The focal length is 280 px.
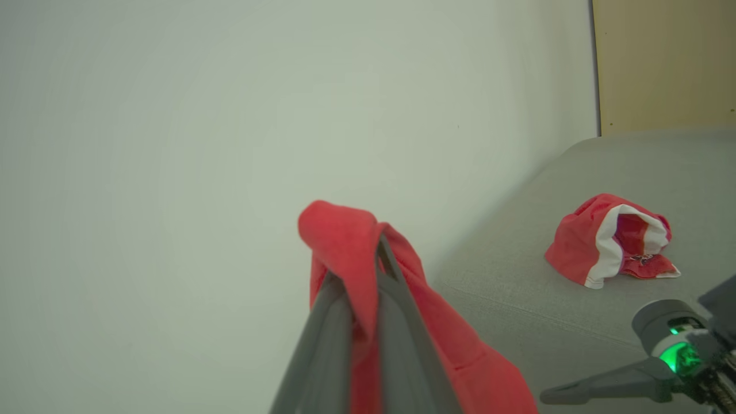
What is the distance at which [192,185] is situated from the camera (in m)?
0.430

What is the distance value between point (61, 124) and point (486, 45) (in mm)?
984

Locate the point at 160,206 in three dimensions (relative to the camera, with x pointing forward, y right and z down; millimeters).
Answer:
(407, -302, 10)

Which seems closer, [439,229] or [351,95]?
[351,95]

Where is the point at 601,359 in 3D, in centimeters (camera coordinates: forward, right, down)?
(38.7, 33.5, 22.8)

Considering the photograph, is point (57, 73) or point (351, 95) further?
point (351, 95)

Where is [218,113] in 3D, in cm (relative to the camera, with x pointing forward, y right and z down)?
(44.1, -23.4, -13.6)

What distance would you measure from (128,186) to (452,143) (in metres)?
0.721

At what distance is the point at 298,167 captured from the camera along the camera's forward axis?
531 mm

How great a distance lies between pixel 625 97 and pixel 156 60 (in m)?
1.859

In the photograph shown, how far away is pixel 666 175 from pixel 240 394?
104.2 centimetres

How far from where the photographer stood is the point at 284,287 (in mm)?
533

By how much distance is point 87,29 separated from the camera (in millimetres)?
334

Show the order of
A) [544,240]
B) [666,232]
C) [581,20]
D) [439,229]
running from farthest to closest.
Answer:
[581,20], [439,229], [544,240], [666,232]

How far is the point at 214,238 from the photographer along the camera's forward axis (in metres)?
0.455

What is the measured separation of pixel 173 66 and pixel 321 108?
9.55 inches

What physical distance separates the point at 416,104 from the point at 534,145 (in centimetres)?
65.1

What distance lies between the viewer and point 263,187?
49.6 cm

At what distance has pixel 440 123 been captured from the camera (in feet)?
2.486

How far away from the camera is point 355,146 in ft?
1.986

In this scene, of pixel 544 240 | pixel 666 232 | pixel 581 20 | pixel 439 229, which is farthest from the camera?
pixel 581 20

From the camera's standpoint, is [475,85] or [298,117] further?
[475,85]

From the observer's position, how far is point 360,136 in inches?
24.03
